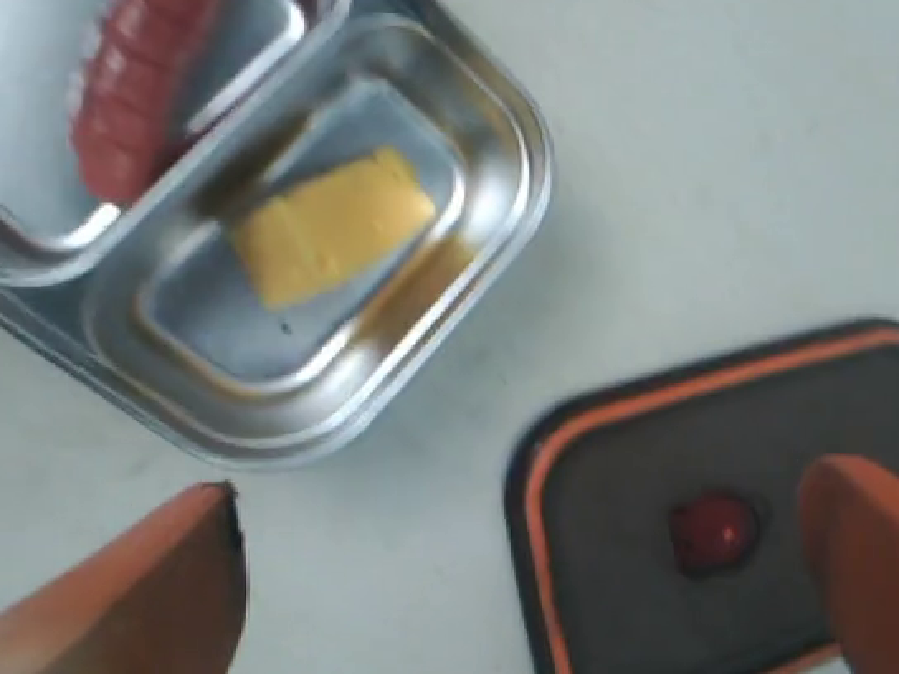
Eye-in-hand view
### What is the fingertip distance to the sausage at [159, 23]?
22.1cm.

### Looking at the image, is the cheese at [328, 230] situated on the gripper's left or right?
For the cheese at [328, 230], it's left.

